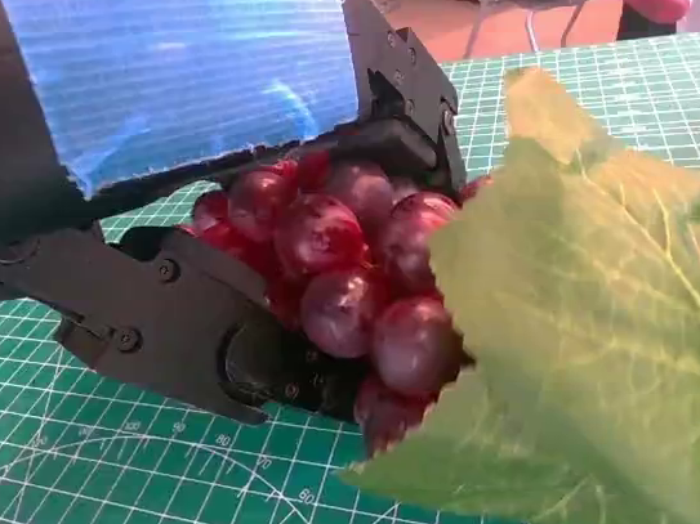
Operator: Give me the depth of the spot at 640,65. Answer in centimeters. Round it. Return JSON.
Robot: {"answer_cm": 26}
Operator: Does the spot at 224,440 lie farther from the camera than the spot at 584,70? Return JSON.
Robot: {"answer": false}
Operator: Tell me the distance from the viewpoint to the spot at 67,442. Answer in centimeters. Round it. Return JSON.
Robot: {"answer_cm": 15}
